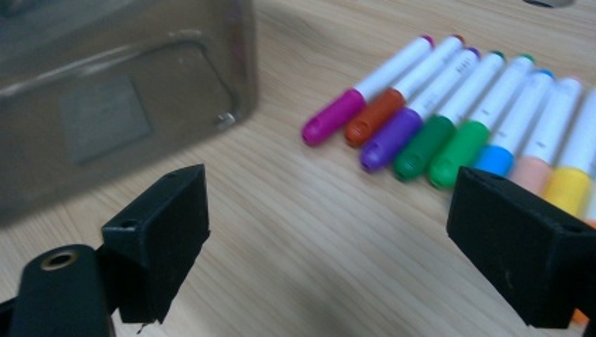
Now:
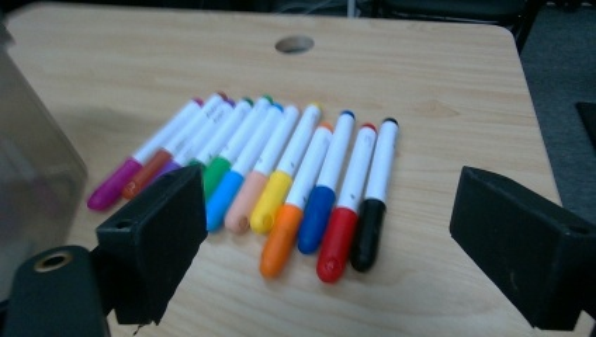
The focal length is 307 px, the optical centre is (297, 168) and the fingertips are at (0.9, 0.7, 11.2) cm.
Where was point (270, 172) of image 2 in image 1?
[553, 161]
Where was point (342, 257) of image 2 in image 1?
out of view
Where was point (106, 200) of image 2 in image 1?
[323, 133]
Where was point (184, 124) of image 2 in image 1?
[416, 65]
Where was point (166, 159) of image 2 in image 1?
[398, 104]
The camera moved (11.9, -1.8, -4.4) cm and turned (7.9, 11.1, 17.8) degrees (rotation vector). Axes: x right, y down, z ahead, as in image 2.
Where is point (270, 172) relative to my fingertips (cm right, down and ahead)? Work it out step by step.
In image 1: (553, 161)
Lens distortion: small
Corrected for the turn = (553, 161) rotated by (-7.9, -11.1, -17.8) degrees = (458, 142)
Parallax in x = 458 - 270 = 188 px
Pixels from centre = 458 - 297 = 161 px
Depth = (focal length * move right - pixels from centre * move ahead) / parallax = (307 * 11.9 - 161 * (-4.4)) / 188 = (3653.3 - (-708.4)) / 188 = 4361.7 / 188 = 23.2 cm
Right of the camera = (x - centre x) * depth / focal length = (270 - 297) * 23.2 / 307 = -2.0 cm
Down from the camera = (y - centre y) * depth / focal length = (172 - 168) * 23.2 / 307 = 0.3 cm
From the fingertips = (right, down, depth) - fingertips = (-2.0, 0.3, 23.2) - (0.9, 0.7, 11.2) = (-2.9, -0.4, 12.0) cm
Between the fingers? no
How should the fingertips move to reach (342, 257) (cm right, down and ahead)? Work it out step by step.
In image 1: out of view, so can't triangulate
Depth: about 17.5 cm
Right of the camera = (x - centre x) * depth / focal length = (342 - 297) * 17.5 / 307 = 2.6 cm
Down from the camera = (y - centre y) * depth / focal length = (257 - 168) * 17.5 / 307 = 5.1 cm
From the fingertips = (right, down, depth) - fingertips = (2.6, 5.1, 17.5) - (0.9, 0.7, 11.2) = (1.7, 4.4, 6.3) cm
Between the fingers? no
